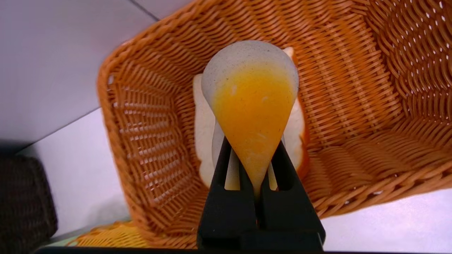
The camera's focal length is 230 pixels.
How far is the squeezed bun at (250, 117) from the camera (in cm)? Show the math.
True size: about 3.2 cm
Opposite edges: (223, 132), (296, 94)
Apparent size = sqrt((296 - 223)^2 + (132 - 94)^2) = 82 px
Depth = focal length * true size / apparent size = 230 * 3.2 / 82 = 9.0 cm
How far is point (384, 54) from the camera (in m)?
0.212
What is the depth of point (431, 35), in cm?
16.5
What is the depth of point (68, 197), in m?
0.360
